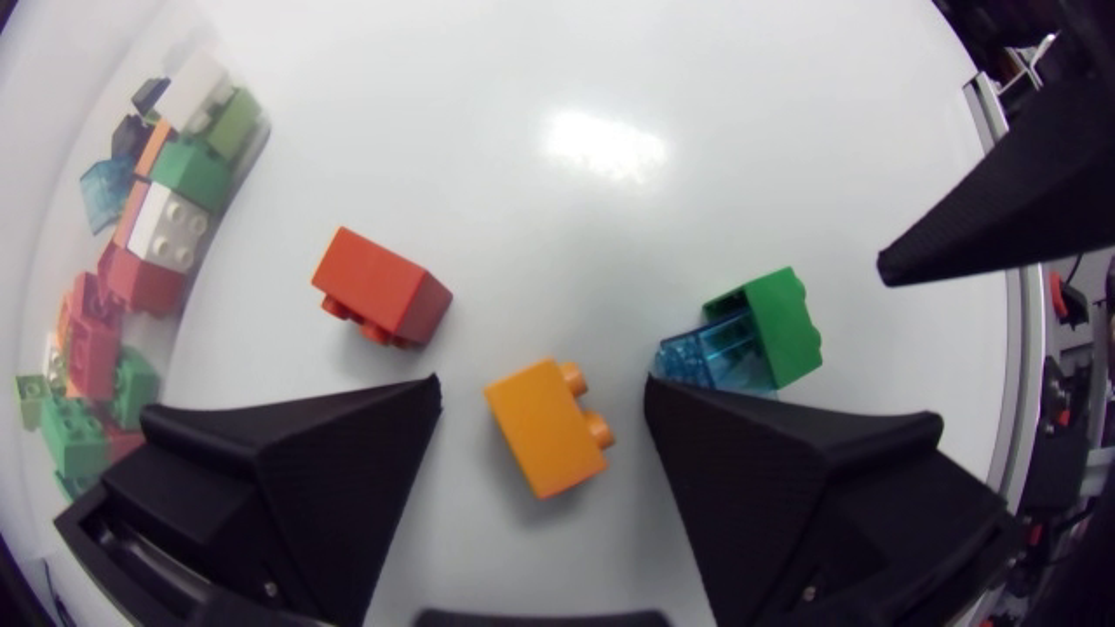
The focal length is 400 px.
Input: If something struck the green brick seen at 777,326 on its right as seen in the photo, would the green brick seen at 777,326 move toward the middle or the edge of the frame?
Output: the middle
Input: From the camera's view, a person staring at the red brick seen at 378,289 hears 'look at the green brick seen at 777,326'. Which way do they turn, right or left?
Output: right
